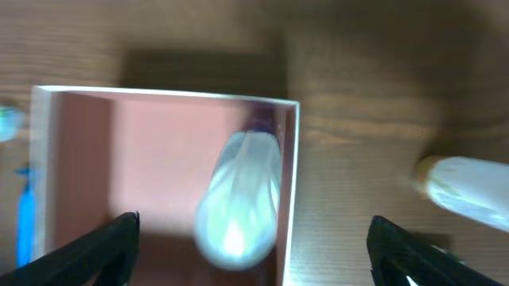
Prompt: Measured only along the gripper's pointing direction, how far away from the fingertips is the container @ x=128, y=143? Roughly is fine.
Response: Approximately 0.18 meters.

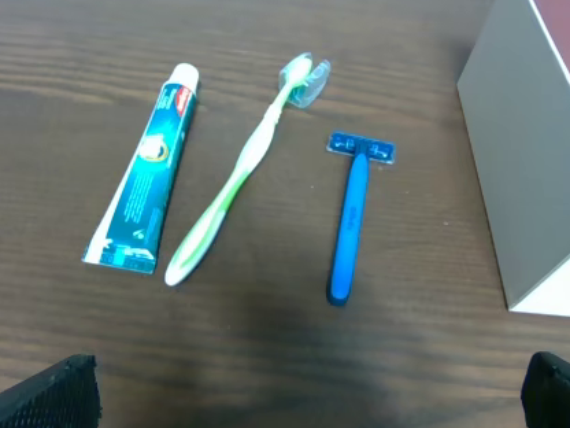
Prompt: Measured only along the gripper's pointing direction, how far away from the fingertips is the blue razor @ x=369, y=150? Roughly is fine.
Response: Approximately 0.20 meters.

